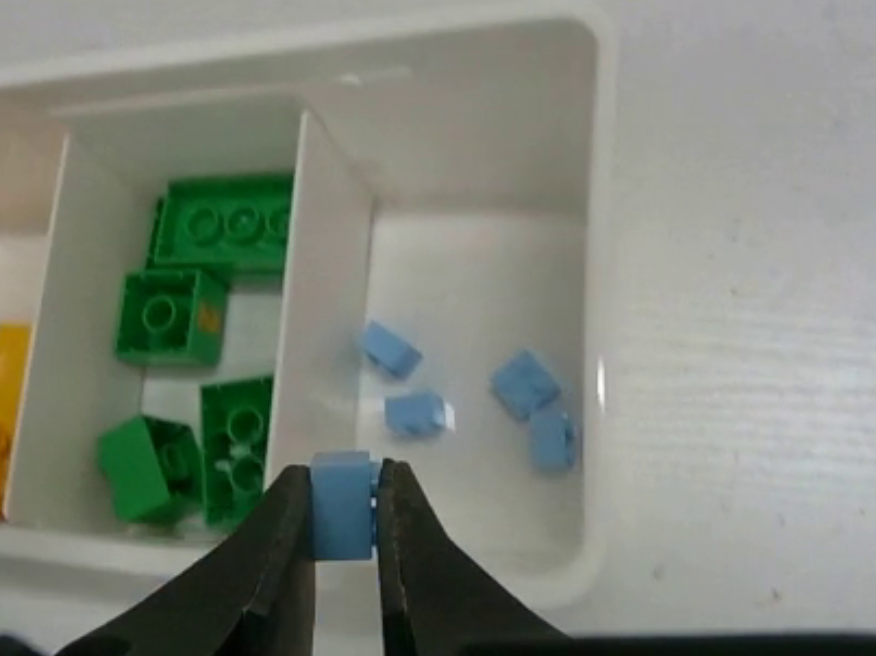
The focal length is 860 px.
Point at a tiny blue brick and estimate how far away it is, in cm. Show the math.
Pixel: (388, 350)
Edge pixels: (363, 332), (412, 368)
Size in the image = √((412 - 363)² + (368 - 332)²) = 61 px
True size ≈ 2.0 cm
Distance from the camera = focal length × true size / size in the image = 860 × 2.0 / 61 = 28.2 cm
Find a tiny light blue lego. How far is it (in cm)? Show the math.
Pixel: (340, 476)
Edge pixels: (342, 452), (342, 559)
Size in the image = 559 - 452 = 107 px
True size ≈ 1.7 cm
Distance from the camera = focal length × true size / size in the image = 860 × 1.7 / 107 = 13.7 cm
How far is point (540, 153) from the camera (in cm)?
25.8
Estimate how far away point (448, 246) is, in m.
0.296
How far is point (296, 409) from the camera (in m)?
0.242
